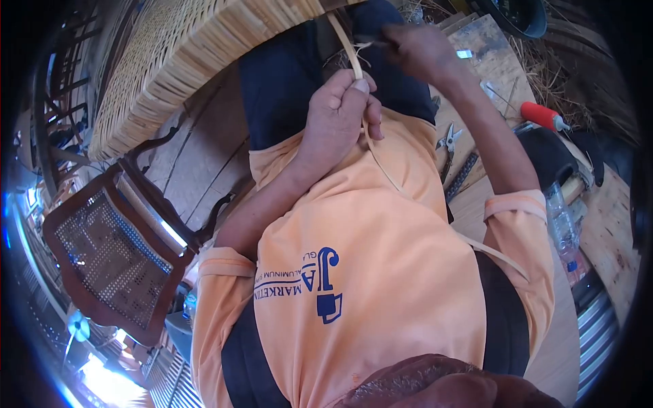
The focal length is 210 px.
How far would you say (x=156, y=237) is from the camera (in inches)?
26.33

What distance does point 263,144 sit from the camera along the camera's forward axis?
33.6 cm

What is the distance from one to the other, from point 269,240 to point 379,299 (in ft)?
0.42

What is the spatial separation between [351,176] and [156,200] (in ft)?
2.60

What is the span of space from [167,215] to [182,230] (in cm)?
9.0

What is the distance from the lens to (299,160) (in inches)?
8.79

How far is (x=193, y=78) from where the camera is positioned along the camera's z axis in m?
0.20

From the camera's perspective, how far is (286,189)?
9.39 inches

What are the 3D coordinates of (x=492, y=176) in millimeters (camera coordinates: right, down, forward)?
(242, -36, 235)

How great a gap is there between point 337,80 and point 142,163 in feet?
5.32

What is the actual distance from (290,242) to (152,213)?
759 millimetres

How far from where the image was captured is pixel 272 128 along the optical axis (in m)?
0.33

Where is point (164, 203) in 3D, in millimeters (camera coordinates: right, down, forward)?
(-638, 11, 632)

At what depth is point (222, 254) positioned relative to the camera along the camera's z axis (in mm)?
223

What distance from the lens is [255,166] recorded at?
0.38m

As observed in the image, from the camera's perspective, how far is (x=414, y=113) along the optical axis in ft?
1.06

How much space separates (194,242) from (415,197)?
0.81 m

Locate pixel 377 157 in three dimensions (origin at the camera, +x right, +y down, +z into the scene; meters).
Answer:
(0.058, -0.051, 0.239)
